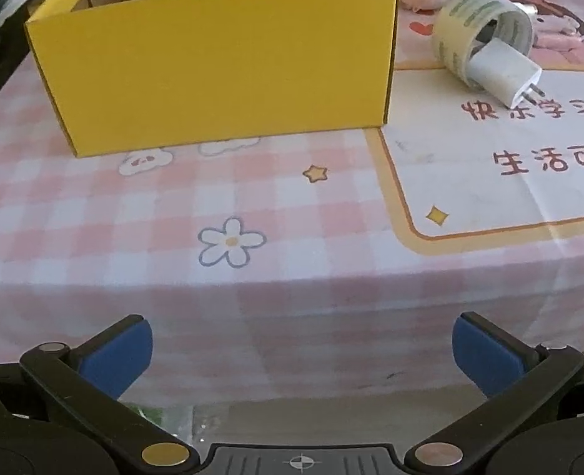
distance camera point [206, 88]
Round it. Point [206, 88] sits about 0.30 m away.
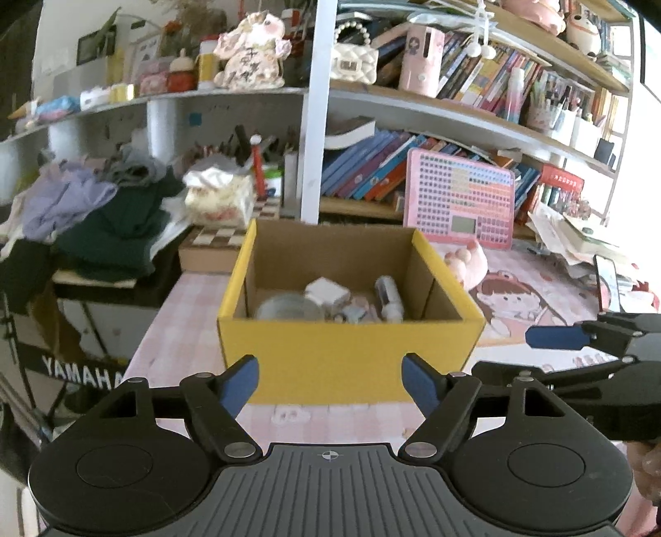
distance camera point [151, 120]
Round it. Point [151, 120] sits about 0.60 m away.
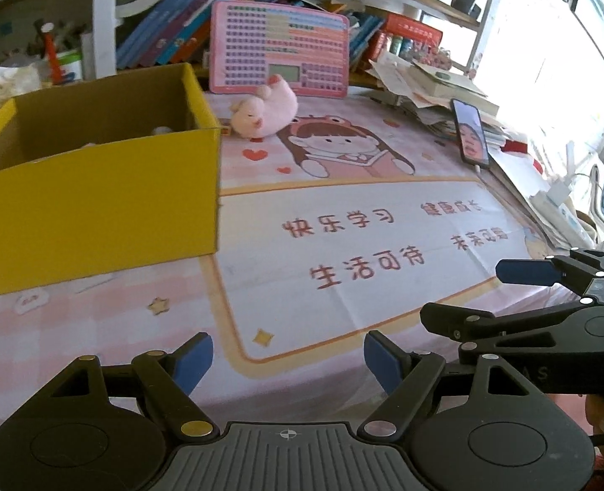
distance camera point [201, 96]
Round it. Point [201, 96] sits about 0.23 m away.
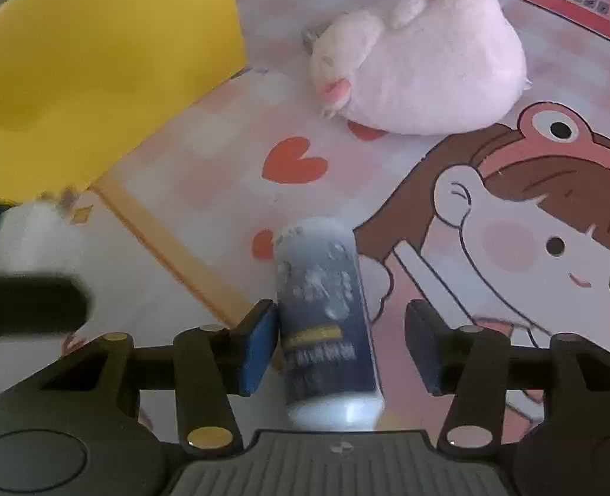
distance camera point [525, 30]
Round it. Point [525, 30] sits about 0.28 m away.
